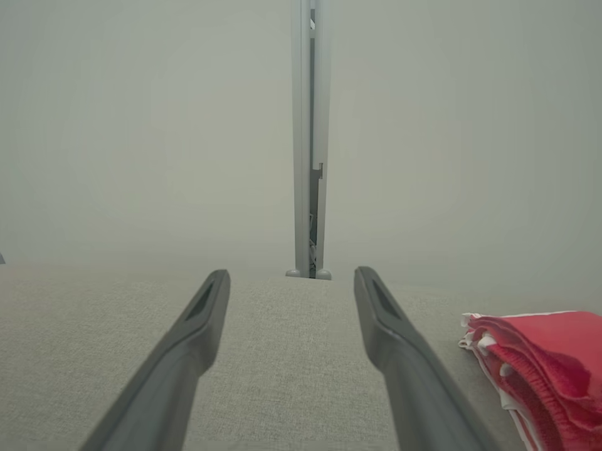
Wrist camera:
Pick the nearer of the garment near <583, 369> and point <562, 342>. The garment near <583, 369>, I think.
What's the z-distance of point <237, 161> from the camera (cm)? Approximately 72.6 centimeters.
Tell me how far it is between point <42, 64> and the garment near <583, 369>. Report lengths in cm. It's about 104.4 centimeters.
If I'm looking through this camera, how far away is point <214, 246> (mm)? Roughly 804 millimeters from the viewpoint.
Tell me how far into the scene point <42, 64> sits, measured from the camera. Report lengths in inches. Estimated at 27.9 inches.
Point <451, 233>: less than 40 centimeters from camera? Nope
